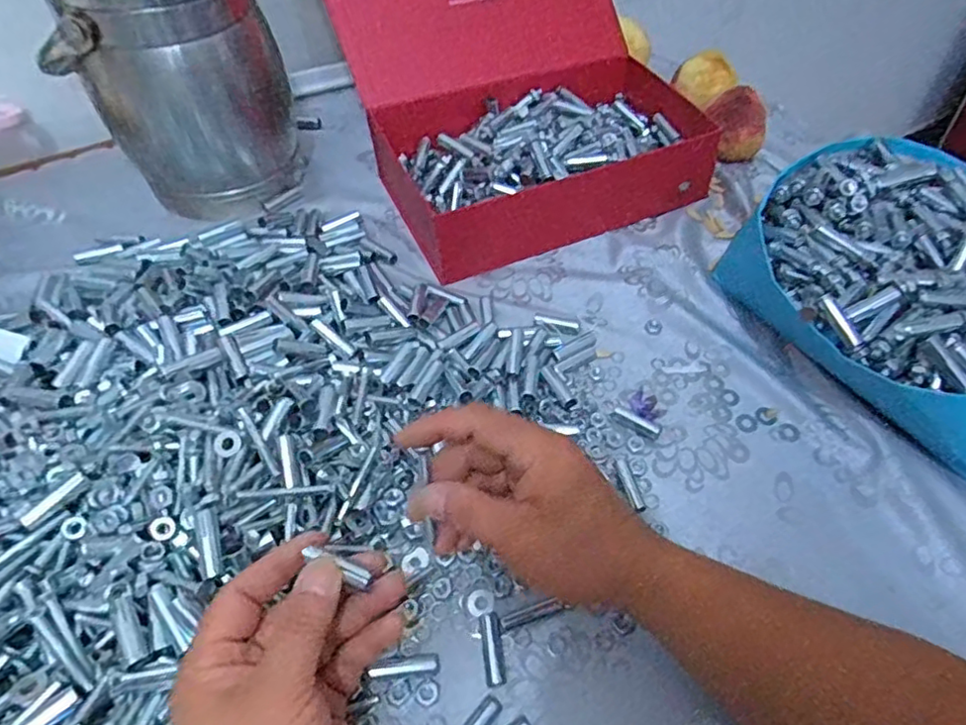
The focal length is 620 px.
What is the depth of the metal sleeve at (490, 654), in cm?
36.8
